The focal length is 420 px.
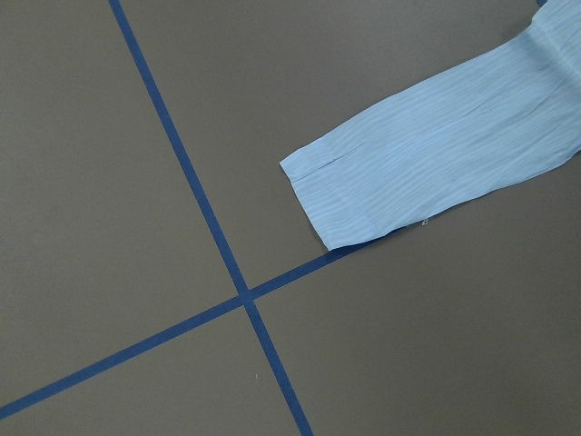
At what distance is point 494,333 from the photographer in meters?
0.385

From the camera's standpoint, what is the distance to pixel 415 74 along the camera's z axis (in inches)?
16.57

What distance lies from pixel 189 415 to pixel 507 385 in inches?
11.29

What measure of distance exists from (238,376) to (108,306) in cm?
13.6

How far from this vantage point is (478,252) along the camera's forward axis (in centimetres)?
39.5

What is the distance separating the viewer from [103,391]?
1.242 ft

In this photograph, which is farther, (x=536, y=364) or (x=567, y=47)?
(x=567, y=47)

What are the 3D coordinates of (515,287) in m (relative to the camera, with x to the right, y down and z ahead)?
(0.208, 0.062, 0.391)

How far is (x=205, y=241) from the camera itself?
1.306 feet

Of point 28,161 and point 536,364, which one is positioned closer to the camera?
point 536,364

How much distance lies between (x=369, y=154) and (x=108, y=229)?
259 mm

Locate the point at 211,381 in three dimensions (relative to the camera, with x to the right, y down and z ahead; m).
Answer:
(-0.071, 0.145, 0.380)

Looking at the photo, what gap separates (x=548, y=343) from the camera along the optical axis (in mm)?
384

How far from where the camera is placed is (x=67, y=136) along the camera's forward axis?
1.356 ft

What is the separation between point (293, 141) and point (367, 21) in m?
0.147

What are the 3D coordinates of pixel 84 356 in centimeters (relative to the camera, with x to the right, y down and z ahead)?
(-18.7, 12.4, 38.3)

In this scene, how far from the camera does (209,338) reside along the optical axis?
1.263 ft

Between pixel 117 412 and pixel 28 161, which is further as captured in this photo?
pixel 28 161

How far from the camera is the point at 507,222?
1.310 ft

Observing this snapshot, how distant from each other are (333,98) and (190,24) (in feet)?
0.544

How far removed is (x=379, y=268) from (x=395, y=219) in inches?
1.90
